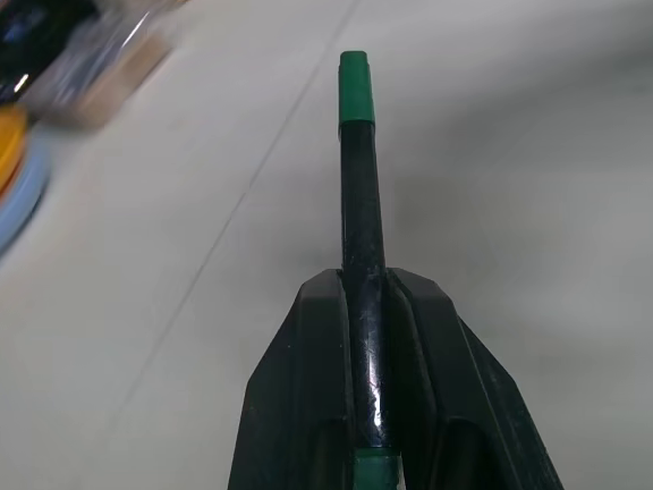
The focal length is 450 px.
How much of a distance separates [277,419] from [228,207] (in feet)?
0.737

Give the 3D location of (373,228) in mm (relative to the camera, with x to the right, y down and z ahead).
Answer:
(10, -4, 99)

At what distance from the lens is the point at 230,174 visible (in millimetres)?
293

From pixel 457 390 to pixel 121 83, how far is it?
46.7 cm

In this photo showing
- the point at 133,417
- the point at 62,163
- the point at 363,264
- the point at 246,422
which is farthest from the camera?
the point at 62,163

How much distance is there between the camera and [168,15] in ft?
1.762

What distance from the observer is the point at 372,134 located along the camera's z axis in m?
0.118

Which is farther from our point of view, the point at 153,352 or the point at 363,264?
the point at 153,352

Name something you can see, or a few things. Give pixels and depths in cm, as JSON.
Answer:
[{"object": "cap", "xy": [355, 86], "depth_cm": 12.4}]

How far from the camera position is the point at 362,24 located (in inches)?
13.11

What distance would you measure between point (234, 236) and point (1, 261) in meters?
0.241

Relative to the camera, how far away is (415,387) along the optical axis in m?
0.066

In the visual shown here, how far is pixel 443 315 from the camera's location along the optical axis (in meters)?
0.073

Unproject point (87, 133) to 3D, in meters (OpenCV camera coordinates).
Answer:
(-0.236, -0.111, 0.439)

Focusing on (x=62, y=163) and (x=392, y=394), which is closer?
(x=392, y=394)

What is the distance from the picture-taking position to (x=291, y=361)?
0.069m

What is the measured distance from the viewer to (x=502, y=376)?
6.7 cm

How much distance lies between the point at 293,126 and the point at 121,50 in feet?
0.888
